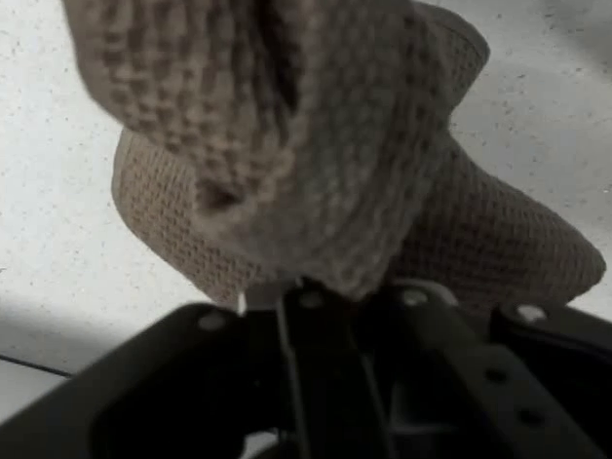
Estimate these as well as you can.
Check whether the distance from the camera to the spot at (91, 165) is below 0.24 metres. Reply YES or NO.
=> NO.
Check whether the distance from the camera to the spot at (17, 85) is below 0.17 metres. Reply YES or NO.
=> NO.
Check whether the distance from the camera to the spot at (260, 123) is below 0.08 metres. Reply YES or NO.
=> NO.
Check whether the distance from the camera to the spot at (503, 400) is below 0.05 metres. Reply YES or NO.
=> NO.
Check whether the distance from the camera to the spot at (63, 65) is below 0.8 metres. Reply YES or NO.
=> YES.
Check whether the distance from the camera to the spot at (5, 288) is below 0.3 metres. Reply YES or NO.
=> NO.
